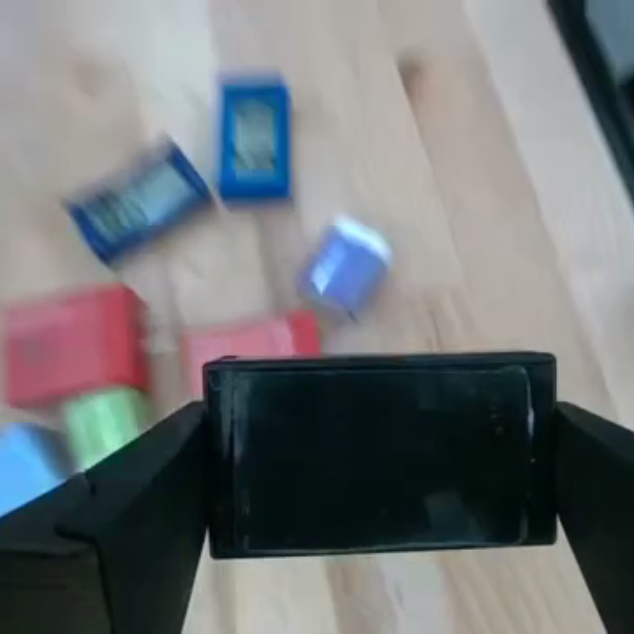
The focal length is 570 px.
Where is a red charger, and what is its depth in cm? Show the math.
Pixel: (71, 349)
Opposite edges: (3, 355), (144, 335)
Apparent size = sqrt((144 - 3)^2 + (355 - 335)^2) = 142 px
Real size ≈ 6.0 cm
Distance from the camera = focal length * real size / apparent size = 570 * 6.0 / 142 = 24.1 cm
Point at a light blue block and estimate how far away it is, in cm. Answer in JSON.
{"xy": [16, 467], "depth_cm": 22.8}
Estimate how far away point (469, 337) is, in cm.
27.2
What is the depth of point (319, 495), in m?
0.096
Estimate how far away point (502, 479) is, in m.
0.097
